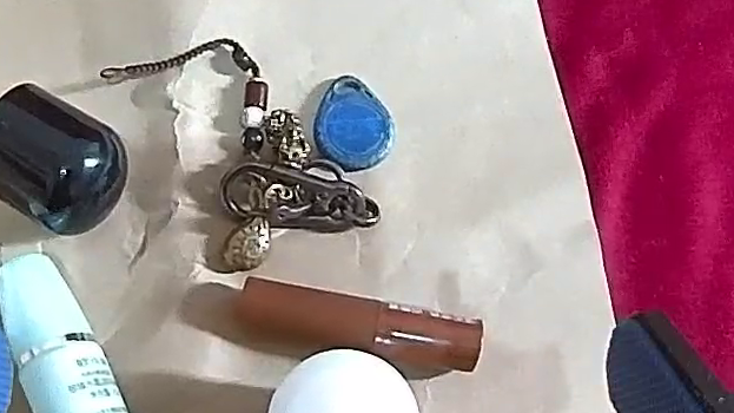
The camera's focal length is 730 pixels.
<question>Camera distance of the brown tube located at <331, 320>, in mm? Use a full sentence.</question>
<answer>The brown tube located at <331, 320> has a depth from the camera of 203 mm.</answer>
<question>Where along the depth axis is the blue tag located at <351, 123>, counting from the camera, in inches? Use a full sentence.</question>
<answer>In this image, the depth of the blue tag located at <351, 123> is roughly 9.5 in.</answer>
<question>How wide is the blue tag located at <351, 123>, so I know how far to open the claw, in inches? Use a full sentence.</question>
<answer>The true width of the blue tag located at <351, 123> is 1.1 in.</answer>
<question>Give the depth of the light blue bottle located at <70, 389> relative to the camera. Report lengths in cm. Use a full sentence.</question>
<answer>Looking through the camera, the light blue bottle located at <70, 389> is about 17.6 cm away.</answer>
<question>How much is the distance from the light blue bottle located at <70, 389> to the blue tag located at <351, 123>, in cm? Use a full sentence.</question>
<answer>Between the light blue bottle located at <70, 389> and the blue tag located at <351, 123>, the distance is 12.3 cm.</answer>
